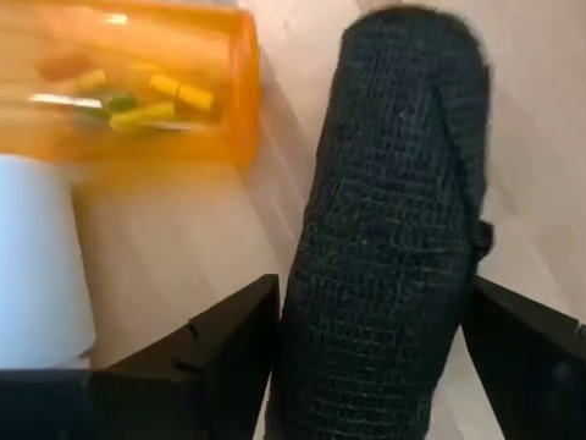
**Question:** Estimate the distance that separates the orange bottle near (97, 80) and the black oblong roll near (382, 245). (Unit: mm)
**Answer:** 78 mm

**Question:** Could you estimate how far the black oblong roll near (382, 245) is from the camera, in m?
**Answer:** 0.079 m

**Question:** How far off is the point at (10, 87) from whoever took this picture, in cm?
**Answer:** 9.6 cm

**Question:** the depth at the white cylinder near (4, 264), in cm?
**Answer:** 9.5 cm

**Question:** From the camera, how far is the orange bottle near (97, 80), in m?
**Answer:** 0.098 m

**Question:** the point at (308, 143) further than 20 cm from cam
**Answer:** no

